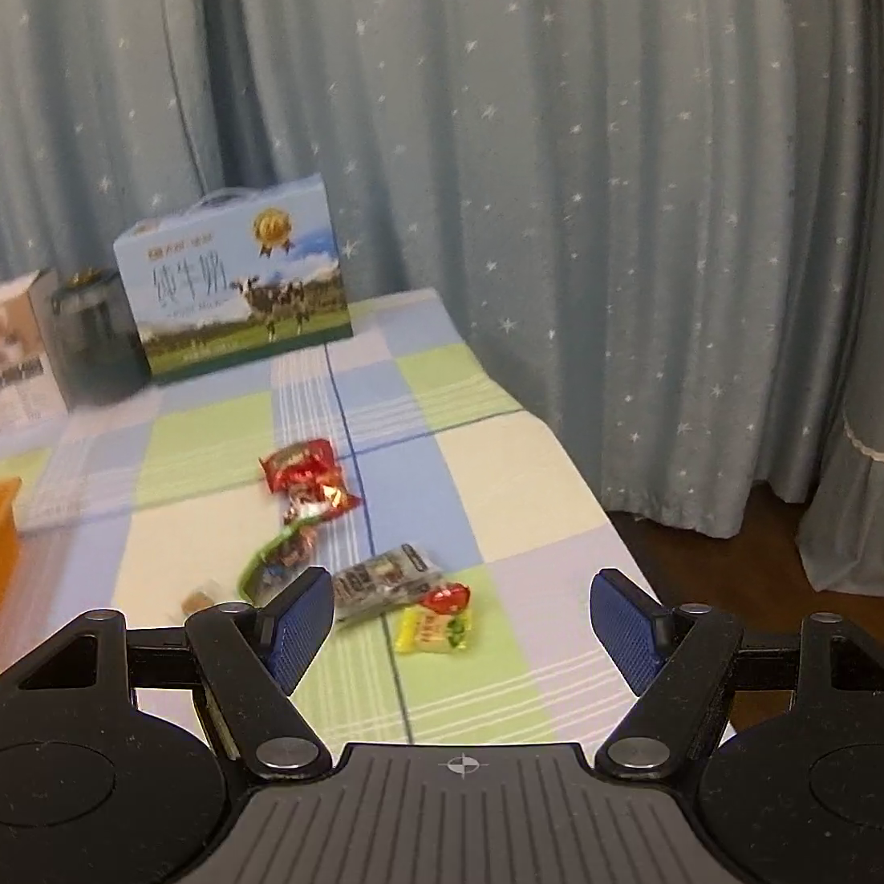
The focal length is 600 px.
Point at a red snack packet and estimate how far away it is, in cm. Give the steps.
Location: (301, 462)
Endpoints: (265, 475), (333, 450)
Span in the image = sqrt((333 - 265)**2 + (475 - 450)**2) = 72 px
Real span ~ 6.4 cm
Depth = focal length * real span / span in the image = 600 * 6.4 / 72 = 53.3 cm
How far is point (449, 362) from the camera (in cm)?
66.8
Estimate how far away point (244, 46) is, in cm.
68.5
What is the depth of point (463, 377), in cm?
63.9
